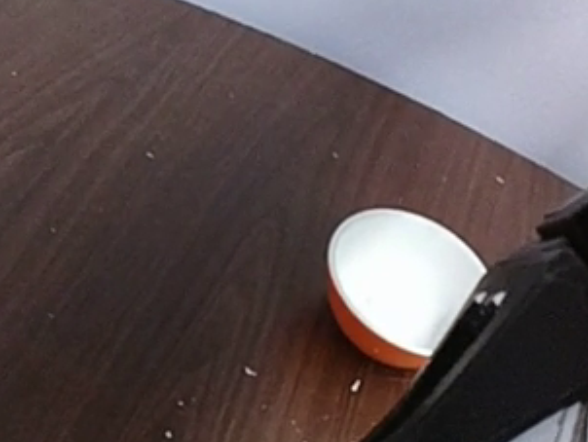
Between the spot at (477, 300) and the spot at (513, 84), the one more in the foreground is the spot at (477, 300).
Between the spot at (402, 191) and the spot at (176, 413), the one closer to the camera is the spot at (176, 413).
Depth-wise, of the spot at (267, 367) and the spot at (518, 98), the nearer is the spot at (267, 367).
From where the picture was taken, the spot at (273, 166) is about 526 mm away.
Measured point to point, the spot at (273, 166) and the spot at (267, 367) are 188 mm apart.
